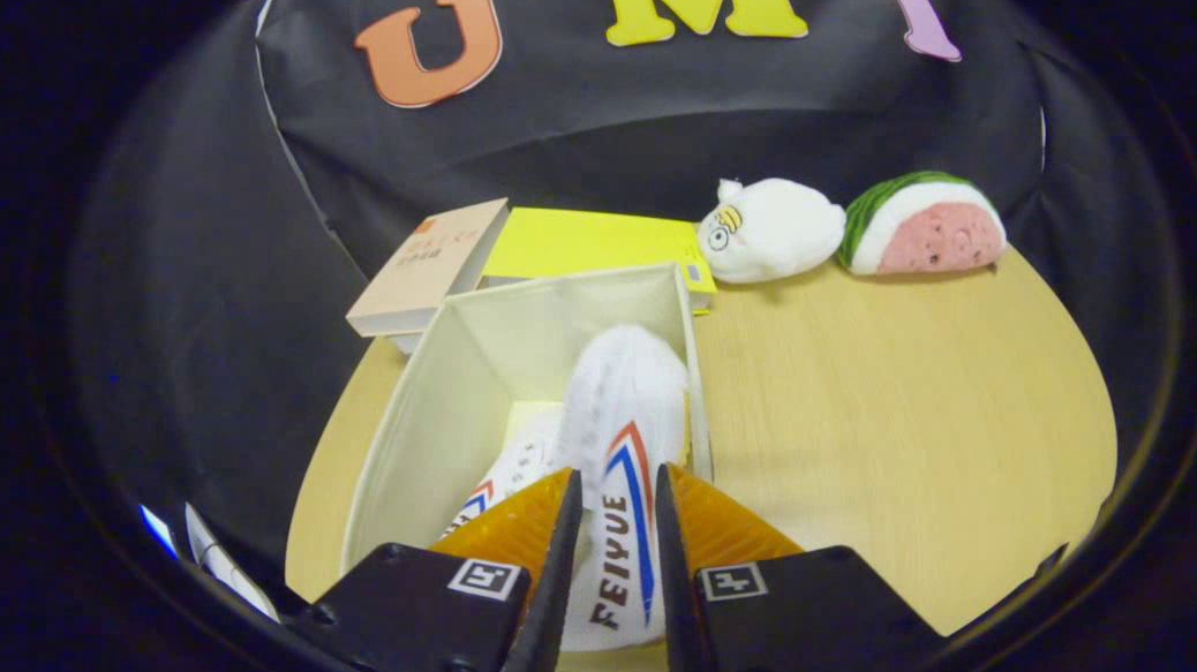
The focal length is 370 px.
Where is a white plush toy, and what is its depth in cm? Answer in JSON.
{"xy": [774, 223], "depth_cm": 38.8}
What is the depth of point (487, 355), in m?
0.314
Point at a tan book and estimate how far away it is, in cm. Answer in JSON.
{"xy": [436, 263], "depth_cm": 40.2}
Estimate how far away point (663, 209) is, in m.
0.663
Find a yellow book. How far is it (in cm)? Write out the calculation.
Position in the image: (554, 243)
Opposite edges: (496, 241), (708, 269)
Apparent span = √((708 − 496)² + (269 − 241)²) = 214 px
Physical span ≈ 26.1 cm
Distance = focal length × physical span / apparent span = 370 × 26.1 / 214 = 45.1 cm
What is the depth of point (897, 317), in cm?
37.3
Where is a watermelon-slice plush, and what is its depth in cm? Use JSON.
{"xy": [923, 226], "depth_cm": 34.0}
